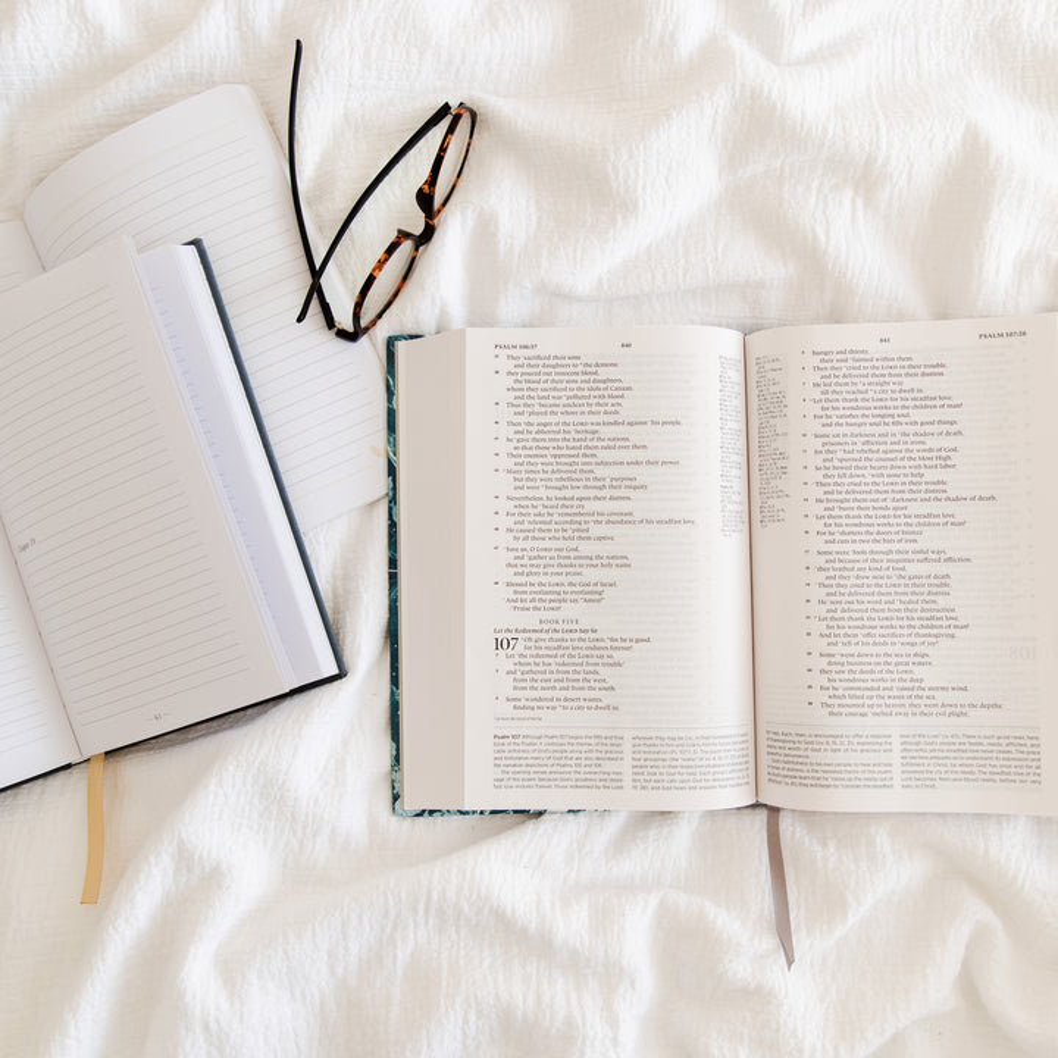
Looking through the camera, the glasses lens at pixel x=453, y=159 is about 27.9 inches away.
Seen from the camera, the glasses temple arm at pixel x=296, y=181 lies at a depth of 27.5 inches.
The lined notebook page at pixel x=252, y=271 is at a depth of 27.5 inches.
The vector from the glasses temple arm at pixel x=296, y=181 to the bible page at pixel x=606, y=570 has a length of 9.1 inches.
